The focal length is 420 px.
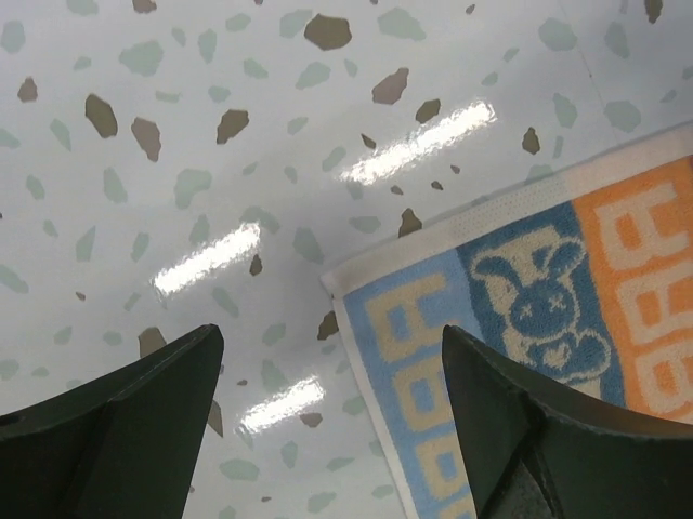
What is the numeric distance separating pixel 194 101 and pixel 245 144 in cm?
3.0

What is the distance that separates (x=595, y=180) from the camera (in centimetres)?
20.6

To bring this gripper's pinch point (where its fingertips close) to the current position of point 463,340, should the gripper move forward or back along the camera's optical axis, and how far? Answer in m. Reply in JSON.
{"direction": "back", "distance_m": 0.025}

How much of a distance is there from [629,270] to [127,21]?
27.0 cm

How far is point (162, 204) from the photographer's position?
201mm

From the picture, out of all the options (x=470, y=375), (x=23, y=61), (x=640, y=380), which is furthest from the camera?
(x=640, y=380)

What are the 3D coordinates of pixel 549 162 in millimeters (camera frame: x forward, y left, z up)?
(204, -95, 49)

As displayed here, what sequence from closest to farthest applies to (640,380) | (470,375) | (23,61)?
(470,375) < (23,61) < (640,380)

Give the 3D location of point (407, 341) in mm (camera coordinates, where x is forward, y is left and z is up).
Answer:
(214, -27, -40)

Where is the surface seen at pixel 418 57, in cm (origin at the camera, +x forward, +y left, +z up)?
(19.6, -3.0, 9.6)

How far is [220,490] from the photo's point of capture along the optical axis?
223 mm

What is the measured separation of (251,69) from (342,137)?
5.2cm

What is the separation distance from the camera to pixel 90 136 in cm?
19.6

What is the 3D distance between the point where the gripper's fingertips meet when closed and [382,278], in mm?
67

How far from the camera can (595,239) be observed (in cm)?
20.9

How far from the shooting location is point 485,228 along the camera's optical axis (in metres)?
0.207

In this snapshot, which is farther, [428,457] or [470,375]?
[428,457]

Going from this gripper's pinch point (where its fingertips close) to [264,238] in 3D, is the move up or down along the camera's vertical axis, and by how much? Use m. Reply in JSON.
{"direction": "up", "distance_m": 0.036}

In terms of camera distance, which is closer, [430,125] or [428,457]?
[430,125]

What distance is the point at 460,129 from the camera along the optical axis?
20.1 cm

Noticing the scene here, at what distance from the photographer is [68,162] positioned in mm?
198

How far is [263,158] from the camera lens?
20.0 cm

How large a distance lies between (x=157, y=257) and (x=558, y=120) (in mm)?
205

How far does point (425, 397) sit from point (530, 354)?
0.193ft

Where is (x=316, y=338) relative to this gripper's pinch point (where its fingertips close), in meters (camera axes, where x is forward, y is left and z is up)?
(0.065, 0.010, -0.014)

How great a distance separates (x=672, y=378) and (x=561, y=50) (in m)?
0.178
